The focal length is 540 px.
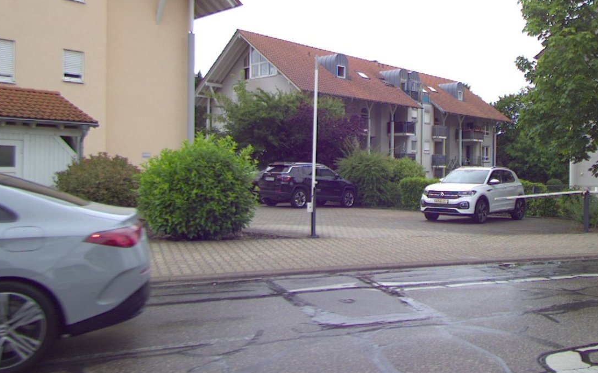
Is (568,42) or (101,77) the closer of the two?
(568,42)

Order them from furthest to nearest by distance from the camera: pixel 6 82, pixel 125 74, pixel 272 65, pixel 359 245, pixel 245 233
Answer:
pixel 272 65
pixel 125 74
pixel 6 82
pixel 245 233
pixel 359 245

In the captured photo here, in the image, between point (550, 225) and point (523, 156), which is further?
point (523, 156)

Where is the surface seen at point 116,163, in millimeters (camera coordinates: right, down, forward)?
(-4338, -546, 13420)

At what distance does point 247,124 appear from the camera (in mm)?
26311

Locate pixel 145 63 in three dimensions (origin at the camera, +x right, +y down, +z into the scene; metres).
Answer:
(-6.13, -4.81, 22.27)

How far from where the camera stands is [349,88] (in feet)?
137

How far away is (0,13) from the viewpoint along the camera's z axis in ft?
59.3

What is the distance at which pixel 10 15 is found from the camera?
18.3 m

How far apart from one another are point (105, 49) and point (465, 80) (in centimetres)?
5685

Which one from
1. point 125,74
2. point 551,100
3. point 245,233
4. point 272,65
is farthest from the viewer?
point 272,65

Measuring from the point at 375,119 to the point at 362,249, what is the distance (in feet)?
132

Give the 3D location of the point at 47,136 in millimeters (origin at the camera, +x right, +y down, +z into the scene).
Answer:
(-6329, -1233, 14278)

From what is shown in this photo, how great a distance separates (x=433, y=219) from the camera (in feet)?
45.8

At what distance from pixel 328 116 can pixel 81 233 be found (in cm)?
2105

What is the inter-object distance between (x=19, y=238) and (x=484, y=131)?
60160 millimetres

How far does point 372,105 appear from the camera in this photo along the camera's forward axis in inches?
1902

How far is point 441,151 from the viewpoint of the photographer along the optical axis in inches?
2039

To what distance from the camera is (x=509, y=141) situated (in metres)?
62.7

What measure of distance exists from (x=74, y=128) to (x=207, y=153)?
6357 mm

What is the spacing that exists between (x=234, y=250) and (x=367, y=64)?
44478 mm

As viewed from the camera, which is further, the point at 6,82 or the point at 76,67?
the point at 76,67

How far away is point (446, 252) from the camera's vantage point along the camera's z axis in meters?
8.85
